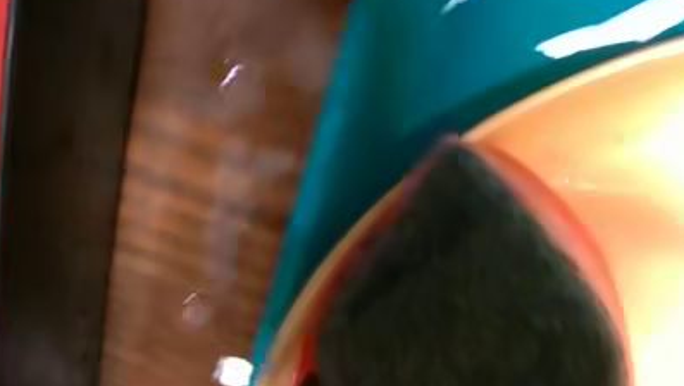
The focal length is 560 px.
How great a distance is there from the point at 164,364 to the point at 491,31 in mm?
96

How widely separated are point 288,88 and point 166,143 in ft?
0.090

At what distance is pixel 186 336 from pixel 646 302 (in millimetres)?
93

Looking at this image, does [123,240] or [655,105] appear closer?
[655,105]

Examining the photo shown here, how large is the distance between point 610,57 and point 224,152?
7.2 centimetres

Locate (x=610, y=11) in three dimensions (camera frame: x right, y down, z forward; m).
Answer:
(0.044, -0.029, 0.090)

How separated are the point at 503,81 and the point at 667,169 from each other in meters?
0.034

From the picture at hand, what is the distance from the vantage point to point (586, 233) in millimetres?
99

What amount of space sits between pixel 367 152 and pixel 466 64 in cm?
2.3

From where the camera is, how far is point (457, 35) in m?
0.093

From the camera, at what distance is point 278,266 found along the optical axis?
11.3 centimetres

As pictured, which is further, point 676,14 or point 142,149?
point 142,149

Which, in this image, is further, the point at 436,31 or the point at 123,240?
the point at 123,240

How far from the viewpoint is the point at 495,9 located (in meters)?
0.091

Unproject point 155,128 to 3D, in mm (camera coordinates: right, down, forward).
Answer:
(-37, -13, 112)

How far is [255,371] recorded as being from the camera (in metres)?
0.119

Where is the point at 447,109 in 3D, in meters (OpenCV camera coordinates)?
(0.018, -0.014, 0.096)

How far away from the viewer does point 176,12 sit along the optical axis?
0.106m

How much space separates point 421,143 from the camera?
0.321 feet

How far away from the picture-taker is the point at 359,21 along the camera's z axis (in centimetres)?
9.8

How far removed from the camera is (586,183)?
0.332ft
